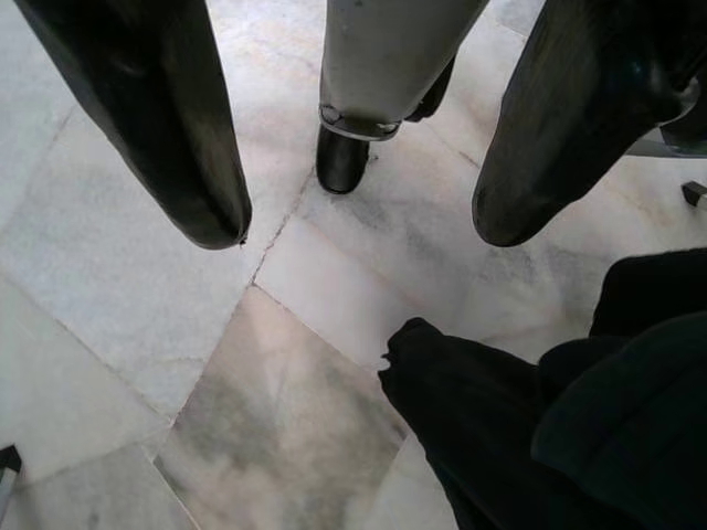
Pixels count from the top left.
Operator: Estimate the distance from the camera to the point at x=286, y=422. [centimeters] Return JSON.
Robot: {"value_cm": 60.3}
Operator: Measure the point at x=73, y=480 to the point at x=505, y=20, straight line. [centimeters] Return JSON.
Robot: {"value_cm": 85.7}
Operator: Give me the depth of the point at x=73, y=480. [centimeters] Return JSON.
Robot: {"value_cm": 58.1}
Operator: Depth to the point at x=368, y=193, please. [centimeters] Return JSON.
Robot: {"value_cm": 60.9}
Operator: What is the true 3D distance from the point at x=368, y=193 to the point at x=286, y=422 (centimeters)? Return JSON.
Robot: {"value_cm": 33.1}
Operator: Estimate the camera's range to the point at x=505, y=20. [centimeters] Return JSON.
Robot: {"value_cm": 61.9}
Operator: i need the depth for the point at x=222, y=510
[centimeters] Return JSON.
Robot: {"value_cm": 59.9}
